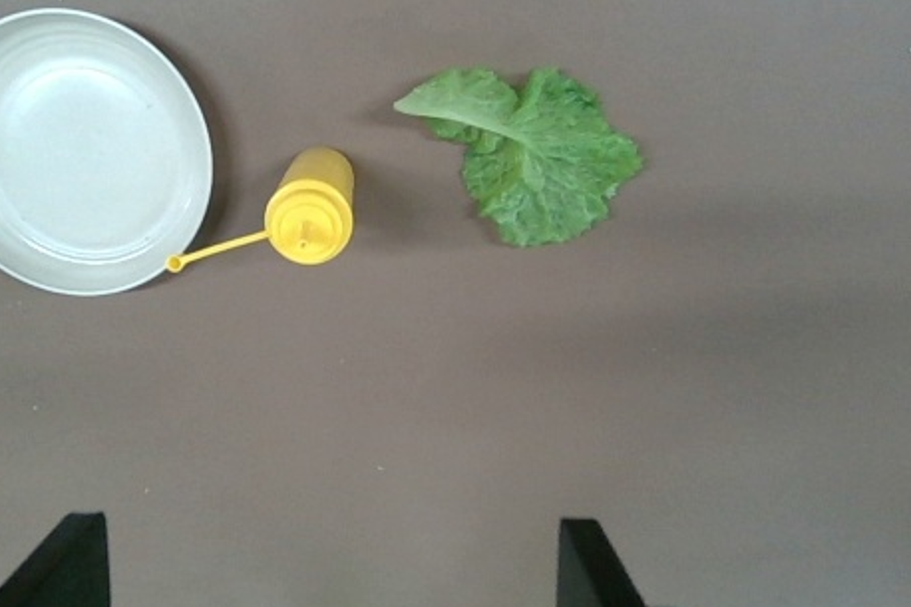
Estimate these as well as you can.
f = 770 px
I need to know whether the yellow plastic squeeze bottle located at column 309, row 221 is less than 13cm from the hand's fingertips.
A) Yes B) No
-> B
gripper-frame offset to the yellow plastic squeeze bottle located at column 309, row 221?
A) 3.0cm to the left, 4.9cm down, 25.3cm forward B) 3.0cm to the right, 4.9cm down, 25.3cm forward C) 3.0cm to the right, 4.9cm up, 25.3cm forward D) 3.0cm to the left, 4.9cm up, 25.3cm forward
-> D
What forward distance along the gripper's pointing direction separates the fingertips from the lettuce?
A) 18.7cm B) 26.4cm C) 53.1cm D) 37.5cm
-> D
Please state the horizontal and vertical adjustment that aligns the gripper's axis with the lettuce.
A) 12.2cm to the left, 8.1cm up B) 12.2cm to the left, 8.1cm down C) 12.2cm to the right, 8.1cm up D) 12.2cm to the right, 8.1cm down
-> C
